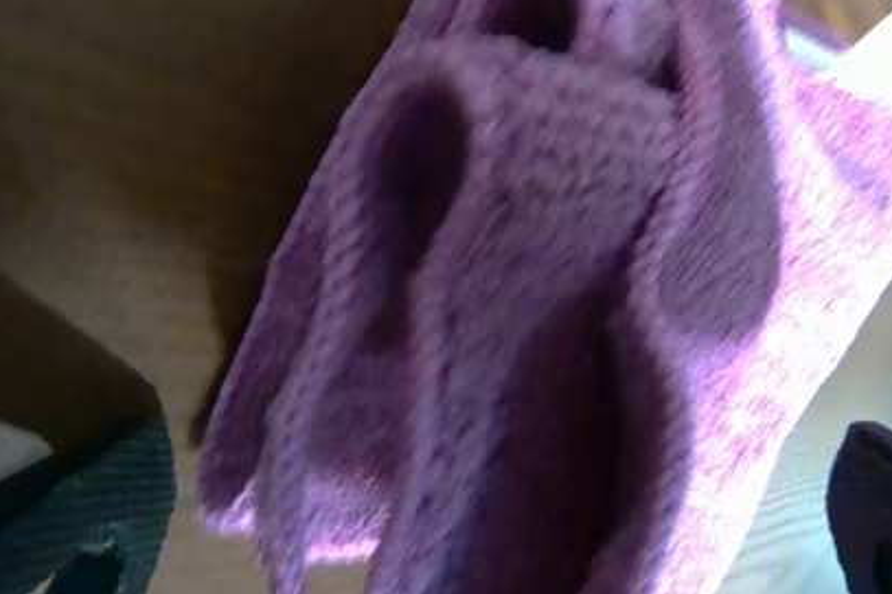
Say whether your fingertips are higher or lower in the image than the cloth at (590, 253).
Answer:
lower
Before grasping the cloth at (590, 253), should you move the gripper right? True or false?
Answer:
true
